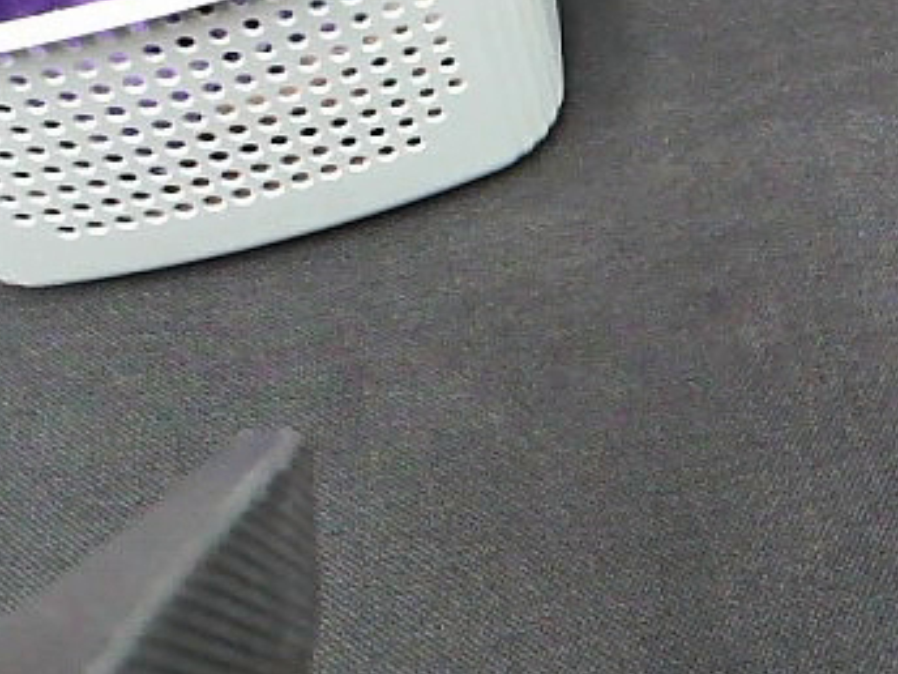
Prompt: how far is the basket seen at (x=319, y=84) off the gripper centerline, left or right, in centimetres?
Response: left by 10.1 centimetres

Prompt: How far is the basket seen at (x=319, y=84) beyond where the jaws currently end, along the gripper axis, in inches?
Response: 12.1 inches

